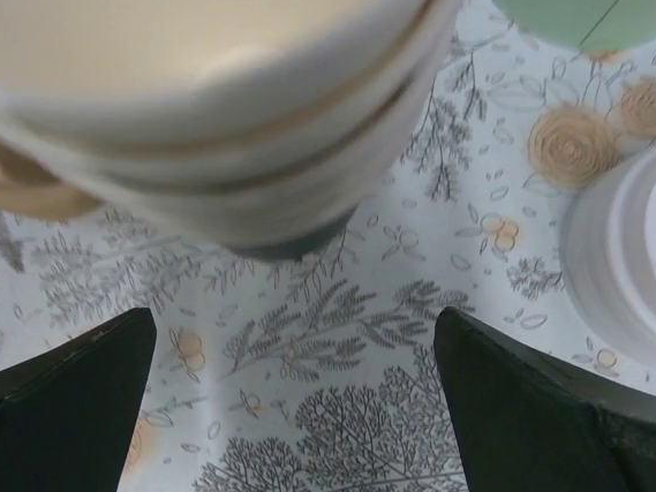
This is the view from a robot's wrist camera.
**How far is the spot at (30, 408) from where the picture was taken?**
80 mm

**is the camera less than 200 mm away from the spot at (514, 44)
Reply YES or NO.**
NO

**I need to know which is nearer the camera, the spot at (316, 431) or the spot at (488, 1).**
The spot at (316, 431)

